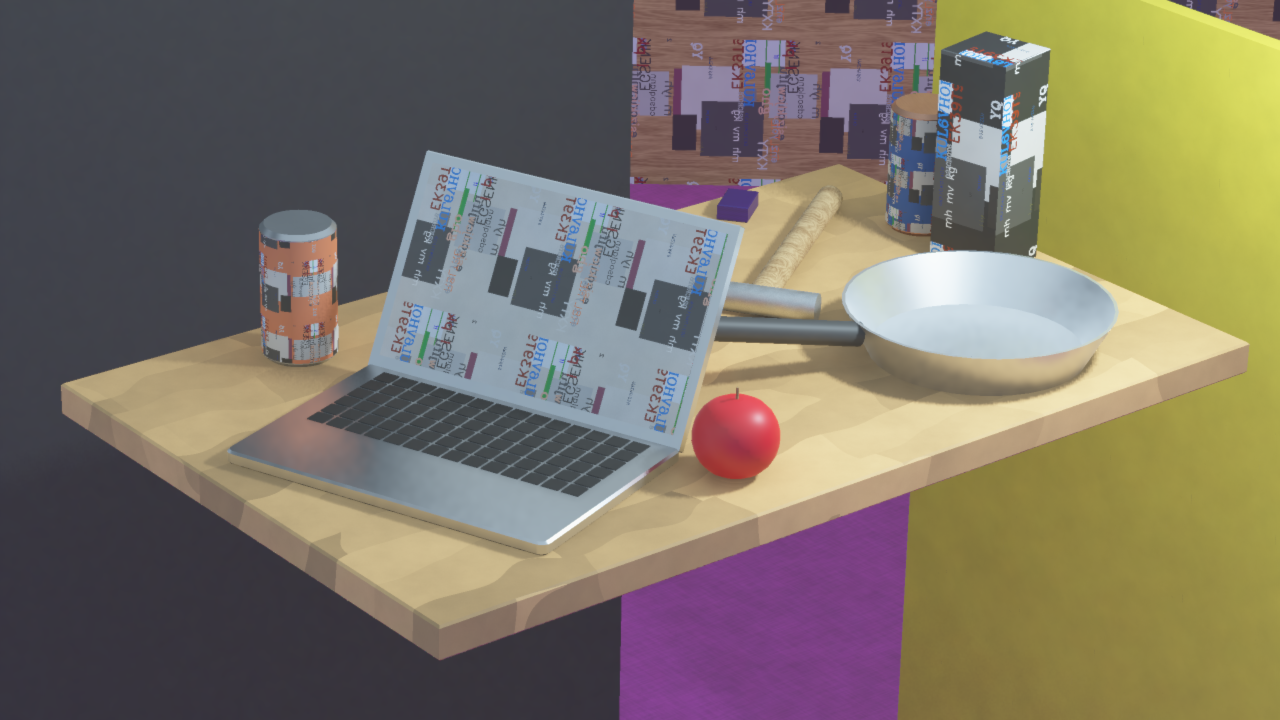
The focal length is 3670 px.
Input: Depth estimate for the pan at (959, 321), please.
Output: Around 3.26 m
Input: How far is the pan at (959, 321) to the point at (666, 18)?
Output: Around 2.78 m
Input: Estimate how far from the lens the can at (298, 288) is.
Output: Around 3.11 m
